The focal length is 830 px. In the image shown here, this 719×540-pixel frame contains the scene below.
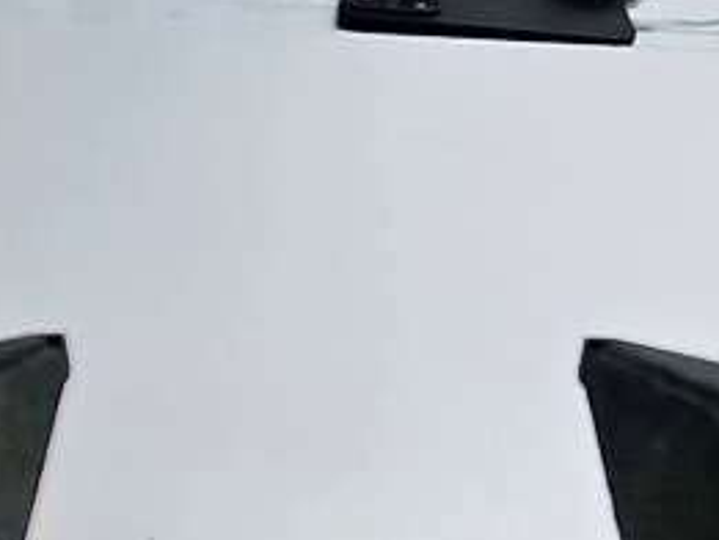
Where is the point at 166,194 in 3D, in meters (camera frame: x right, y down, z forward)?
(-0.076, -0.030, 0.328)

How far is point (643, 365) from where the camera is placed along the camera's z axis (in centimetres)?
8.7

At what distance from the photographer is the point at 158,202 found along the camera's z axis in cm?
32.3

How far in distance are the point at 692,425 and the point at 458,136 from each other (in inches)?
12.46

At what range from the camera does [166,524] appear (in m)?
0.214

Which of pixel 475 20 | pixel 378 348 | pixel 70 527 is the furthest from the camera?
pixel 475 20

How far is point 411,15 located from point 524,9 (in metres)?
0.065

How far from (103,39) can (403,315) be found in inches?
9.44

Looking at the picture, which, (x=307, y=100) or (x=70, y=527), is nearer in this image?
(x=70, y=527)

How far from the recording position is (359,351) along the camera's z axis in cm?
27.2

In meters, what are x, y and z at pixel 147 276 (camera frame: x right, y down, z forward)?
(-0.075, 0.002, 0.289)

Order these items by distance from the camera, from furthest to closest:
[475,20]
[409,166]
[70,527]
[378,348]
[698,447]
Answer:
[475,20] → [409,166] → [378,348] → [70,527] → [698,447]

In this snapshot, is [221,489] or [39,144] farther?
[39,144]

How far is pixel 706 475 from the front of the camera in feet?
0.239

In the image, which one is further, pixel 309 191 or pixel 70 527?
pixel 309 191

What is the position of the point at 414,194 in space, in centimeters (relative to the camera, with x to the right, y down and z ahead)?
(2.2, -3.0, 34.5)

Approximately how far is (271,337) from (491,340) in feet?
0.242

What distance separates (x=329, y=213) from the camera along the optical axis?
1.079 feet

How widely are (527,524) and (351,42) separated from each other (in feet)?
0.963

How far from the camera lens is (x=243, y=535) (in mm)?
214

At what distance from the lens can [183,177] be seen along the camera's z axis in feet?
1.108

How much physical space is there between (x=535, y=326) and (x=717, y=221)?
0.108 m

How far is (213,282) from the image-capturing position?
29.0 centimetres
